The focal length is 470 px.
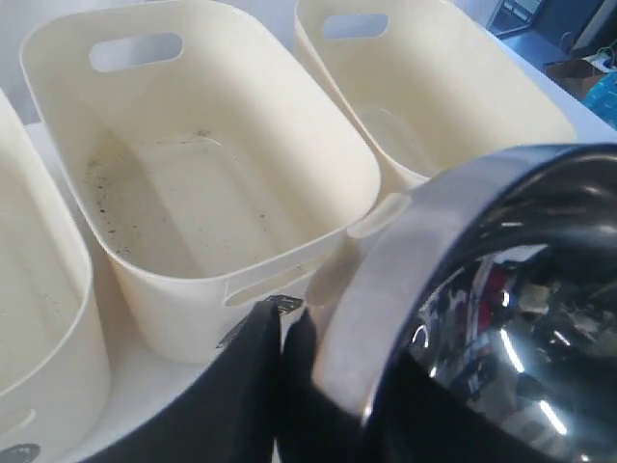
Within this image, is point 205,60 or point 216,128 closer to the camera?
point 205,60

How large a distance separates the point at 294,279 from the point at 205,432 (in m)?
0.239

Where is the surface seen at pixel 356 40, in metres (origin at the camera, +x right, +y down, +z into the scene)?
(0.047, -0.165, 0.463)

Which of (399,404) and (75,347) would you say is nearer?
(399,404)

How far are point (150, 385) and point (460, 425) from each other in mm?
318

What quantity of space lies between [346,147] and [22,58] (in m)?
0.219

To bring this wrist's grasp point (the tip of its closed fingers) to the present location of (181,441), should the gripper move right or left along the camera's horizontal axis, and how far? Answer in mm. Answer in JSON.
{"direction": "left", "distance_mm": 18}

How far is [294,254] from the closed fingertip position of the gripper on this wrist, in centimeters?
14.1

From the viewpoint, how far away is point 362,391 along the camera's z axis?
78 millimetres

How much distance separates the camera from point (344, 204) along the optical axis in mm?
344

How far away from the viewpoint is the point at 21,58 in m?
0.307

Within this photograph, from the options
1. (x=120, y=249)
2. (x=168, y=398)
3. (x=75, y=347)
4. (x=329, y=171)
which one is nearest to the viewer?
(x=168, y=398)

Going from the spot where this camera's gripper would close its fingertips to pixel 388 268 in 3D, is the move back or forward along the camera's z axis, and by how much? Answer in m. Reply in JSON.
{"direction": "back", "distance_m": 0.032}

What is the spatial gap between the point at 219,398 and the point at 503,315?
0.120 m

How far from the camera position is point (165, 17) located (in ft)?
1.301

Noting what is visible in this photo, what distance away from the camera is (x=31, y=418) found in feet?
0.767

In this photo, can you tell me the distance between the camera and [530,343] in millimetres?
163

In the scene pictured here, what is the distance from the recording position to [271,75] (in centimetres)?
40.0

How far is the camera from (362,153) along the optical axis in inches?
12.50

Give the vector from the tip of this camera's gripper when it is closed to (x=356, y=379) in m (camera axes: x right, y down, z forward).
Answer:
(0.006, -0.003, -0.040)

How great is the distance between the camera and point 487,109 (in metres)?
0.419

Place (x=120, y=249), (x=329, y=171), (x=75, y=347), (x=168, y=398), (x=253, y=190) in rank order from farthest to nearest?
(x=253, y=190) → (x=120, y=249) → (x=329, y=171) → (x=75, y=347) → (x=168, y=398)

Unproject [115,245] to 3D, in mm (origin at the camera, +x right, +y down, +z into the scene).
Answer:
(-161, 30, 400)

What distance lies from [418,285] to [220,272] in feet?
1.088

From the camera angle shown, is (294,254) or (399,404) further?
(294,254)

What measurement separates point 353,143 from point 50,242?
245 millimetres

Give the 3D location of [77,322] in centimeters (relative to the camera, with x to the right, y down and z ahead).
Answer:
(-10.5, 5.1, 21.9)
